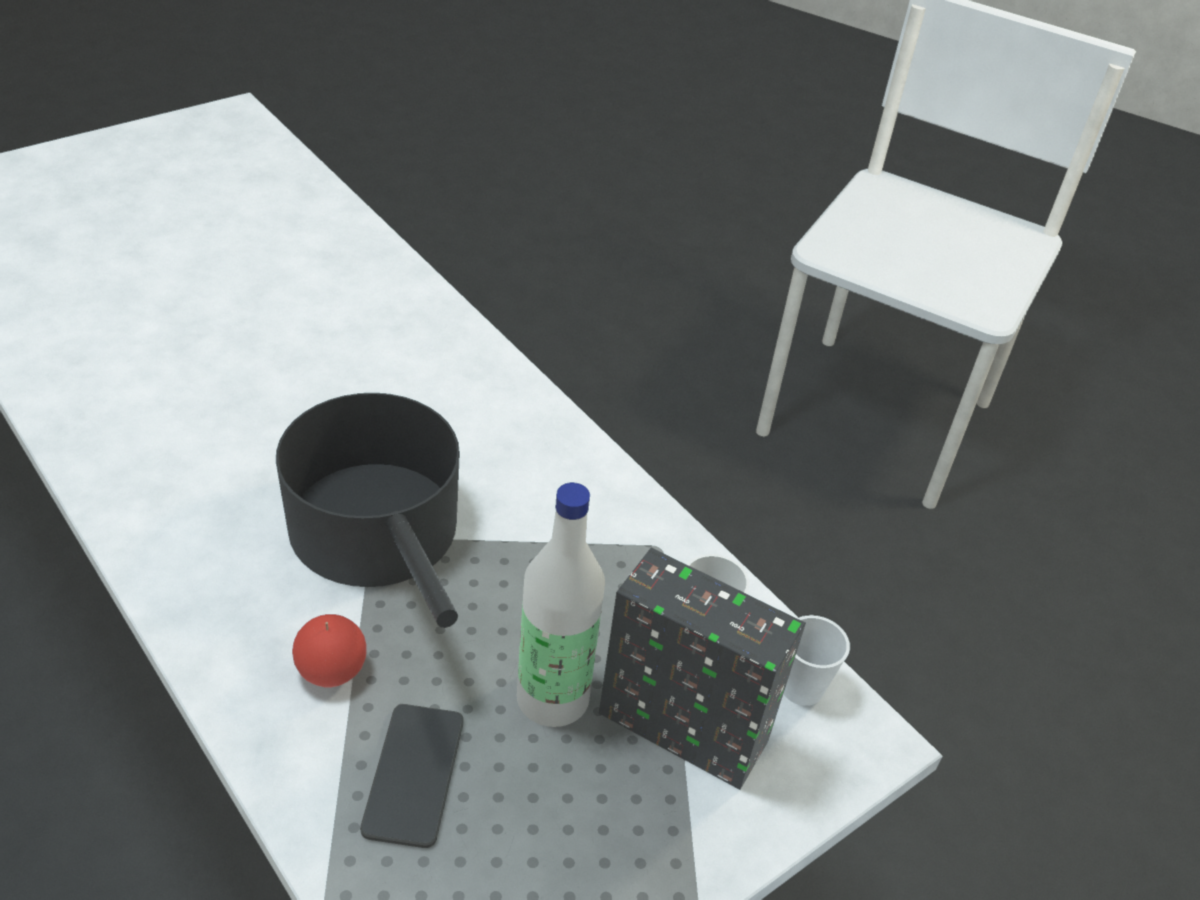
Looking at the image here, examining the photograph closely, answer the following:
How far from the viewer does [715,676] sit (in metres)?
1.137

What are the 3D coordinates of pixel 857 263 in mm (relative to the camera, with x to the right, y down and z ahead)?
(490, -355, 2347)

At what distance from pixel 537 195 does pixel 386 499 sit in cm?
195.6

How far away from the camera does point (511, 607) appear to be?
4.482 ft

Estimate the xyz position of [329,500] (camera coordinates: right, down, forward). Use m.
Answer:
(-0.319, 0.059, 1.454)

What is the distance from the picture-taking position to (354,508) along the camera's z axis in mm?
1448

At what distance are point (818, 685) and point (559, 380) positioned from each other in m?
1.548

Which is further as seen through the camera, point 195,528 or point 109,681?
point 109,681

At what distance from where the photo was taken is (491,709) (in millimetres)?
1268

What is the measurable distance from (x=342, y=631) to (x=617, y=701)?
0.285m

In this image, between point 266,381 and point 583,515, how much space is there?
684 millimetres

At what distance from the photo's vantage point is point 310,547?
4.423 feet

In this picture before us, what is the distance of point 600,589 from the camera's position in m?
1.148

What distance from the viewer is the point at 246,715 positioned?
4.063 ft

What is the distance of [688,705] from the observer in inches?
46.65

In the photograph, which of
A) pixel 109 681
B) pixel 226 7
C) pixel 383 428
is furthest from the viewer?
pixel 226 7
